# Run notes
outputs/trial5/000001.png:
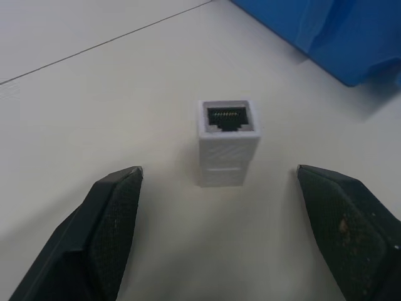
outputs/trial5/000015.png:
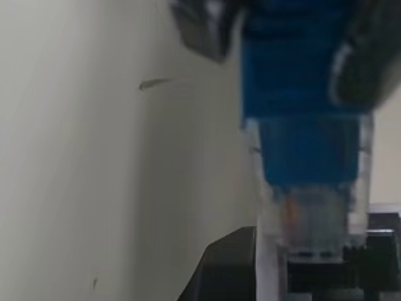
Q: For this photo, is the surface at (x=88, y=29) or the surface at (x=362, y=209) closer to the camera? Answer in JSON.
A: {"estimate": "surface at (x=362, y=209)"}
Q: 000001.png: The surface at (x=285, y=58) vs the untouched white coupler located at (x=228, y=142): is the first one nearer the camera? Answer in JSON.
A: {"estimate": false}
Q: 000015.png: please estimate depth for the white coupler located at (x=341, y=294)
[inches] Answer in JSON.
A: {"estimate_in": 2.5}
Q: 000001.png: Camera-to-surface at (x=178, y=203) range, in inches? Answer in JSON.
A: {"estimate_in": 3.9}
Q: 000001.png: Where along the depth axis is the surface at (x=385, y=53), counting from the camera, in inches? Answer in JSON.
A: {"estimate_in": 4.3}
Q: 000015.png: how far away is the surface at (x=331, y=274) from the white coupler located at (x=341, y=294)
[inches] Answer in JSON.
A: {"estimate_in": 0.1}
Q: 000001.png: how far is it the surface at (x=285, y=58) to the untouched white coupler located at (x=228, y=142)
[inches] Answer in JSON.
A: {"estimate_in": 4.0}
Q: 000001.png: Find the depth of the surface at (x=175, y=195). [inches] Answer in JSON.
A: {"estimate_in": 4.0}
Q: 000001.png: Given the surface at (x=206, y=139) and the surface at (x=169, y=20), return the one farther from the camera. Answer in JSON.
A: {"estimate": "surface at (x=169, y=20)"}
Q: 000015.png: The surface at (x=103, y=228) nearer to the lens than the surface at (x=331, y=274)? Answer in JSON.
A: {"estimate": false}
